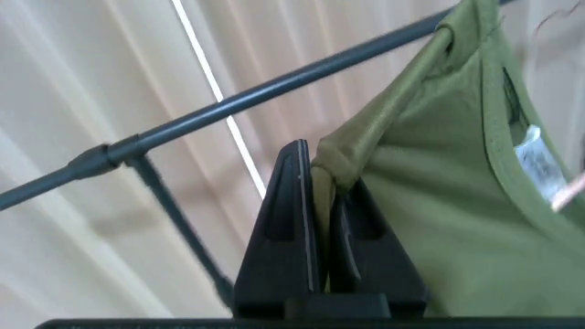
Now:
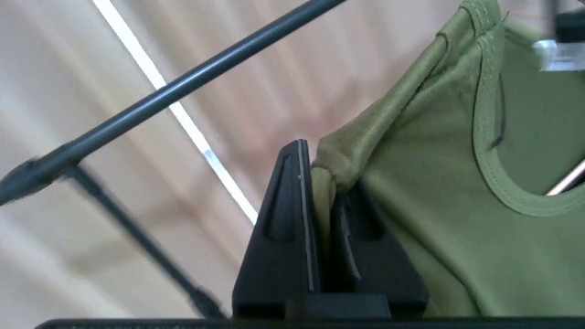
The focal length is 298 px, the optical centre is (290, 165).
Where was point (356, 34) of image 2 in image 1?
[403, 51]
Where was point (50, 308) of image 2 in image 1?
[72, 262]
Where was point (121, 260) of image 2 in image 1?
[142, 229]
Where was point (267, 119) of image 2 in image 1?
[302, 120]
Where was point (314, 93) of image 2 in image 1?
[351, 102]
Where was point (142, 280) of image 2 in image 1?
[158, 250]
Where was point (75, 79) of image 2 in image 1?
[131, 57]
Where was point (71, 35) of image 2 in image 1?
[136, 15]
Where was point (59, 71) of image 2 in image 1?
[118, 48]
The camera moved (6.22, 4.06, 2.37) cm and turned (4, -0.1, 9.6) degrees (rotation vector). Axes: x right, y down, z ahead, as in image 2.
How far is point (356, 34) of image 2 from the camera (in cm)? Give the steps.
Match in image 1: (403, 51)
Lens distortion: small
Corrected for the turn = (403, 51) rotated by (-4, 0.1, -9.6) degrees = (382, 57)
Shift in x = 382 - 356 = 26 px
Pixels from centre = 382 - 290 = 92 px
Depth = (focal length * move right - pixels from centre * move ahead) / shift = (298 * 6.22 - 92 * 2.37) / 26 = (1853.56 - 218.04) / 26 = 1635.52 / 26 = 62.9 cm
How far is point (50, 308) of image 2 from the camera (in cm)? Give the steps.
Match in image 1: (72, 262)
Lens distortion: small
Corrected for the turn = (72, 262) rotated by (-4, 0.1, -9.6) degrees = (88, 322)
Shift in x = 88 - 50 = 38 px
Pixels from centre = 88 - 290 = -202 px
Depth = (focal length * move right - pixels from centre * move ahead) / shift = (298 * 6.22 - (-202) * 2.37) / 38 = (1853.56 - (-478.74)) / 38 = 2332.3 / 38 = 61.4 cm
